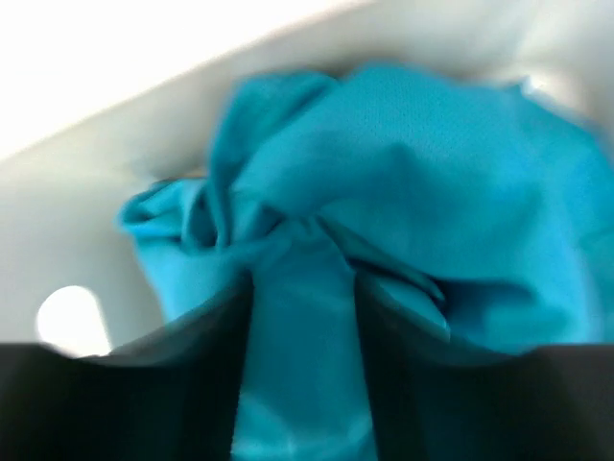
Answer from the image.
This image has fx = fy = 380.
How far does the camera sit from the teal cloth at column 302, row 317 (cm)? 14.7
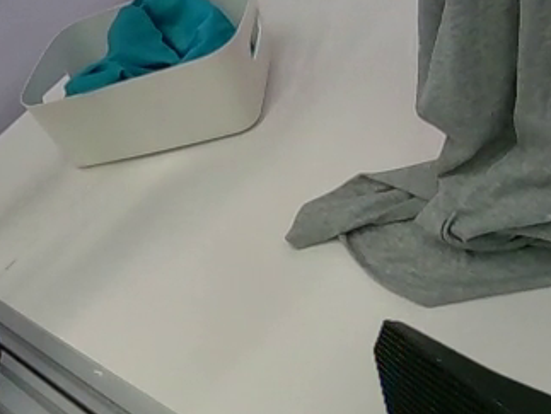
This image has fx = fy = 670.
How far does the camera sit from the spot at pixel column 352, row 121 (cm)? 75.0
